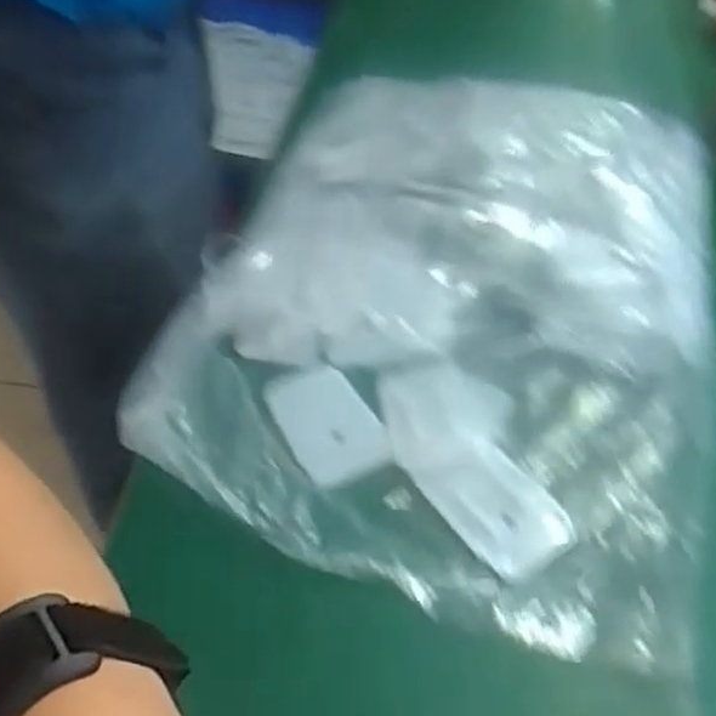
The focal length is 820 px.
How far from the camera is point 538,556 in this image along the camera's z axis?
1.166 ft

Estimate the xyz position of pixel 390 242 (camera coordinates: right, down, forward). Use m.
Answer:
(0.018, -0.065, 0.456)

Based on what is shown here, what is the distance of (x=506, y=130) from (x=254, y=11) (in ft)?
2.969

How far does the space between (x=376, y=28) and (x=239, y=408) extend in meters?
0.887

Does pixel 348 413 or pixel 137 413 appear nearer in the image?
pixel 137 413

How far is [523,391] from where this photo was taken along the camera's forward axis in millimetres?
405

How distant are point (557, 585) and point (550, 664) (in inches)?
1.26

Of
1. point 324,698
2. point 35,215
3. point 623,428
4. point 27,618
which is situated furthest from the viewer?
point 35,215

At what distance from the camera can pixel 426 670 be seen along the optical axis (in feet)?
1.123

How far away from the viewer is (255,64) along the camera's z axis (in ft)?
3.510

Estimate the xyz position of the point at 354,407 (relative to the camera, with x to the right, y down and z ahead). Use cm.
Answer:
(-0.2, 2.4, 40.5)

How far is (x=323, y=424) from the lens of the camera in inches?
15.71

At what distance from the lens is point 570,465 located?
38.6 centimetres

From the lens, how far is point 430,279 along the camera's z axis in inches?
17.21

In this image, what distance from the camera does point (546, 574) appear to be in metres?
0.349

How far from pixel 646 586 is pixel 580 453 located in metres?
0.072

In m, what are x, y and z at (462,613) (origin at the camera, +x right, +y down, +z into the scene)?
(0.043, 0.106, 0.343)

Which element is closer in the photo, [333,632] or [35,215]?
[333,632]

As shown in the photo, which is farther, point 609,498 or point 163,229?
point 163,229

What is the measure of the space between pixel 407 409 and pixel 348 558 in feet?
0.275

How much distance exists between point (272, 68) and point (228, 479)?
2.751ft

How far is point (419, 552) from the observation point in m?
0.357

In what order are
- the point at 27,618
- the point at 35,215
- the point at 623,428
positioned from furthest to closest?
the point at 35,215 → the point at 623,428 → the point at 27,618
